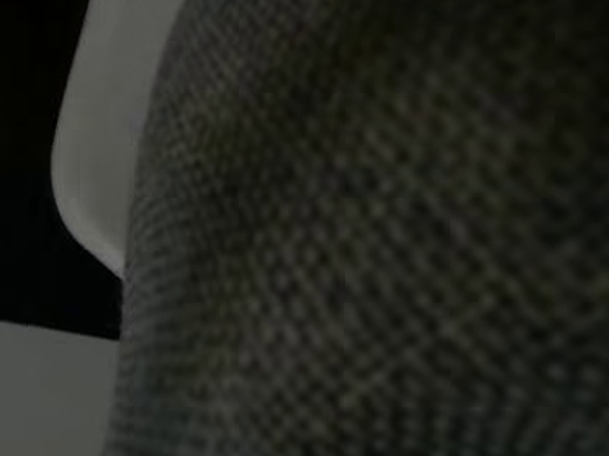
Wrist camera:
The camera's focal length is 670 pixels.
The estimated depth of pixel (x=346, y=229) from the camera is 8.0 cm.
Going straight from pixel (x=563, y=231) to pixel (x=243, y=415) covers 4.0 cm.
distance from pixel (x=126, y=443) to pixel (x=578, y=139) is roughly 6.7 cm
The photo places pixel (x=370, y=129) at a depth of 7.9 cm.
The z-distance from the camera to pixel (x=243, y=415) is 7.3 cm.
The distance between the lens and pixel (x=279, y=255) is 7.9 cm.
Pixel (x=126, y=443) has a depth from the camera of 8.8 cm.
The 3D distance between pixel (x=370, y=129) and pixel (x=346, y=229) comes to 1.2 cm.
